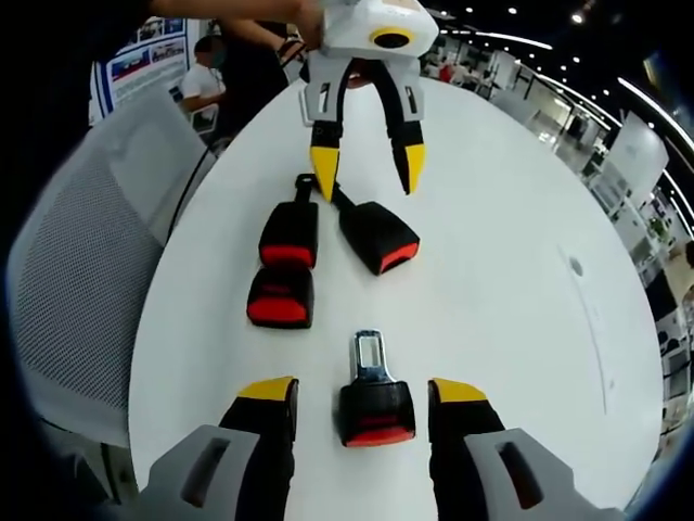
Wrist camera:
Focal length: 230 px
In camera coordinates, the spot at [253, 338] has a depth of 17.3 cm.
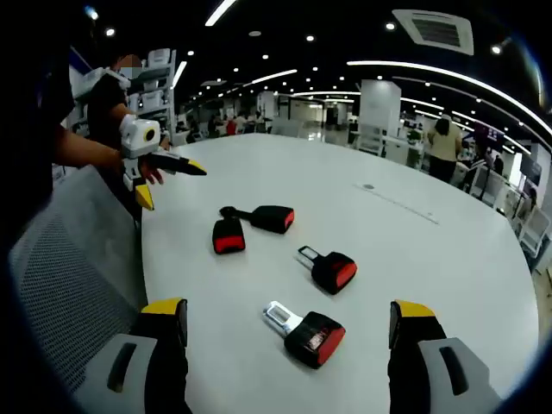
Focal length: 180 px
In camera coordinates, the spot at [426, 218] has a depth of 38.5 cm.
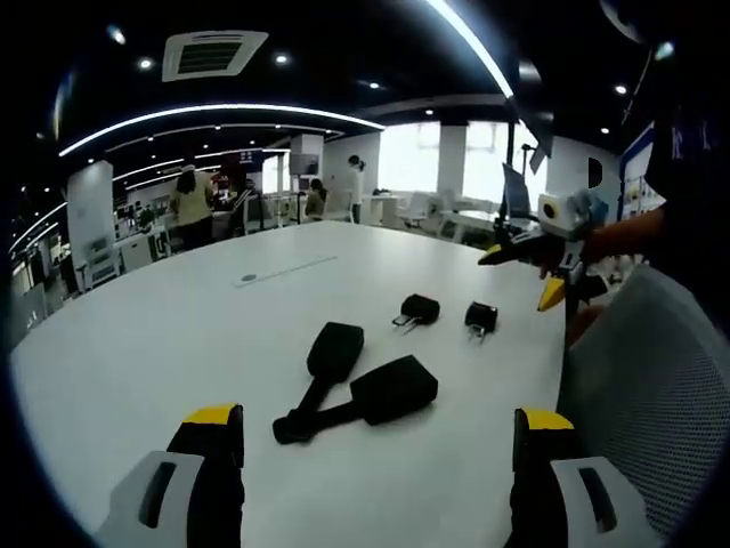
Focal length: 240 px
In camera coordinates, the spot at [406, 148] has a depth of 433.9 cm.
